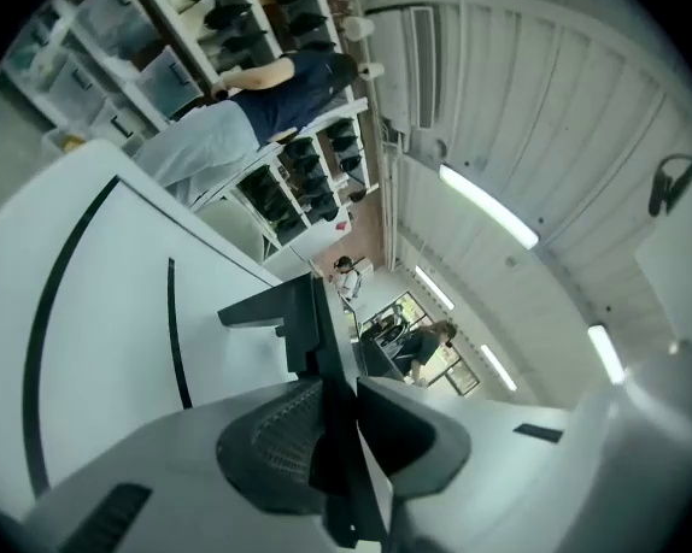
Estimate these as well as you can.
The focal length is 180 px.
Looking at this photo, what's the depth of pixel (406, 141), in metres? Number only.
2.211
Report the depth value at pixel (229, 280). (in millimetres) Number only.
219
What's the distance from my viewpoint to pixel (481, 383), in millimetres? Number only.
3962
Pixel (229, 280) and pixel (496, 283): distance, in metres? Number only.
3.555
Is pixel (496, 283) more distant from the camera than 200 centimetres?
Yes.
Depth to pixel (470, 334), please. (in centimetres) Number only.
425.9
